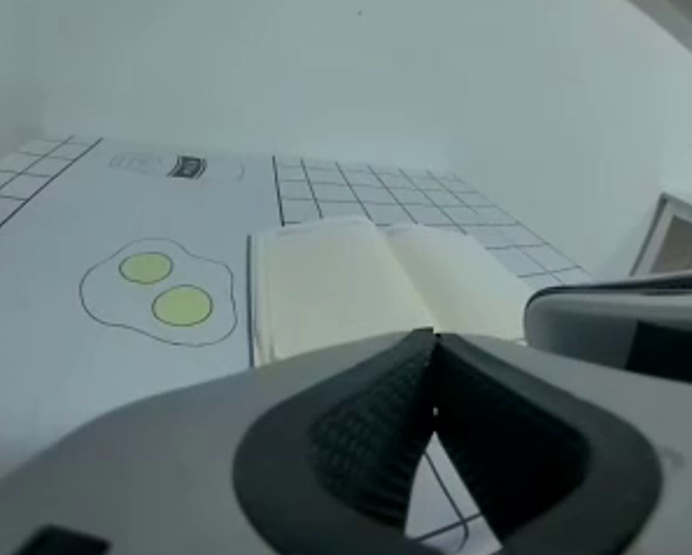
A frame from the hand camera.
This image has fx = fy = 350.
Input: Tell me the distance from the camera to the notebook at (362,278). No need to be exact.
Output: 36 cm
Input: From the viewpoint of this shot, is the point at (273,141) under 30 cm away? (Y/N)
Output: N
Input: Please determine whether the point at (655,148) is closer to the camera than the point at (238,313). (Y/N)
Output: N
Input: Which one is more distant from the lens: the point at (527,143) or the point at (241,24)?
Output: The point at (527,143)
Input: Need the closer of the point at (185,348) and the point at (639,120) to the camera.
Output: The point at (185,348)
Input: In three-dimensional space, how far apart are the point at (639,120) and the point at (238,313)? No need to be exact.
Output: 125 cm
